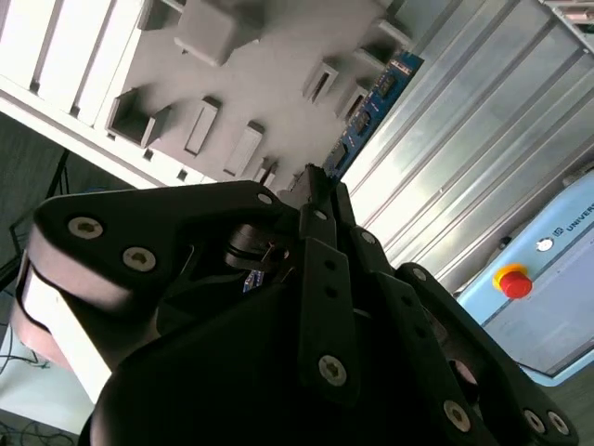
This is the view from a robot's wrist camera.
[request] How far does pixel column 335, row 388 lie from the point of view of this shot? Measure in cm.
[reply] It's about 6.4 centimeters away.
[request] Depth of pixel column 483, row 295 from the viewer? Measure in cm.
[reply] Approximately 41.1 centimeters.
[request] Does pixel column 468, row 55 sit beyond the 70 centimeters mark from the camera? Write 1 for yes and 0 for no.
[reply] 0
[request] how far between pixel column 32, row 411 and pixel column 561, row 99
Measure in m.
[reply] Somewhere around 2.350 meters.
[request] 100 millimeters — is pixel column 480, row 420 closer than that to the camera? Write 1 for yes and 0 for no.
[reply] 1
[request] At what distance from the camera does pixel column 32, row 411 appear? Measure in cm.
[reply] 177.7 centimeters or so.
